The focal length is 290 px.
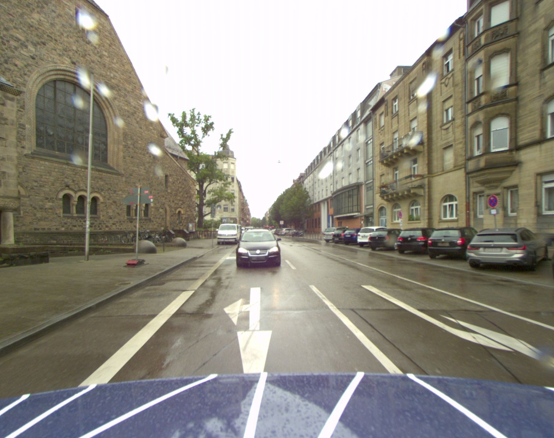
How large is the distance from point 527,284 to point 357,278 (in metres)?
4.75

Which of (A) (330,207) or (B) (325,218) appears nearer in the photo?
(A) (330,207)

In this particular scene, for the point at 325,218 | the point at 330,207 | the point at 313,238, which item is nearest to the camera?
the point at 313,238

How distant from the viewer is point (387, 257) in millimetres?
16015

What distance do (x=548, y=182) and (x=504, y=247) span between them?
8921 millimetres

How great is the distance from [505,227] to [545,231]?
2.30 meters

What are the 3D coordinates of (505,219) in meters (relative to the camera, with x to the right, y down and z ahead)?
(13.11, 0.03, 17.07)

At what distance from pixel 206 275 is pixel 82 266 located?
16.5ft

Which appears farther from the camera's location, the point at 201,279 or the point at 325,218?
the point at 325,218

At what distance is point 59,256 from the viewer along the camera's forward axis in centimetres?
1211

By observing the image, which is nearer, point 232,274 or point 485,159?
point 232,274

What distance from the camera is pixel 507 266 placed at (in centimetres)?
969

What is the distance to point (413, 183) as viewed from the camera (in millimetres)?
26175

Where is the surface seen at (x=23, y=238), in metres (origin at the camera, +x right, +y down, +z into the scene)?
(-15.40, 1.21, 16.61)

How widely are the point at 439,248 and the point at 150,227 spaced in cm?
2320

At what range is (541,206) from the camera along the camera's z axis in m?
15.2

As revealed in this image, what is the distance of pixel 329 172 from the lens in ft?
188

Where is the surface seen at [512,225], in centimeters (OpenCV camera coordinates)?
(1318, 40, 1667)

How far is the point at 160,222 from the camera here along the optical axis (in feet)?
90.3

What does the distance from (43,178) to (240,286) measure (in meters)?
17.8

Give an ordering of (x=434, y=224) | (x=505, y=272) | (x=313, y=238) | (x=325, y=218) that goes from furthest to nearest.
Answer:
(x=325, y=218) > (x=313, y=238) > (x=434, y=224) > (x=505, y=272)

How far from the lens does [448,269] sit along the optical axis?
11.8 meters

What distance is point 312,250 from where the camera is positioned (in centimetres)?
1991
